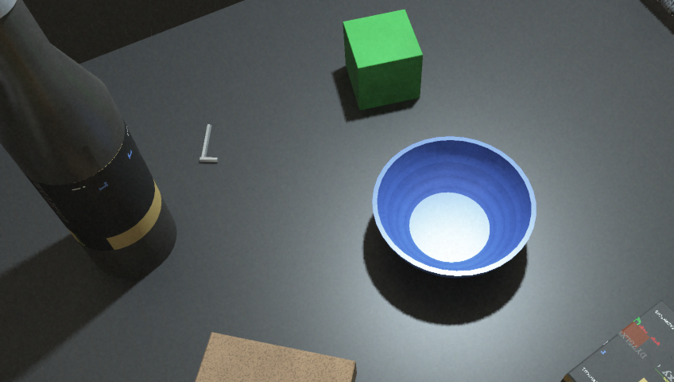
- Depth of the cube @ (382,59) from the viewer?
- Looks like 0.490 meters.
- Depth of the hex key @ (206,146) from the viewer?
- Looks like 0.513 meters.
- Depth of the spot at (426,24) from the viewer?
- Looks like 0.571 meters.
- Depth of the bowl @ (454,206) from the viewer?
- Looks like 0.474 meters.
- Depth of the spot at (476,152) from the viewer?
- Looks like 0.466 meters.
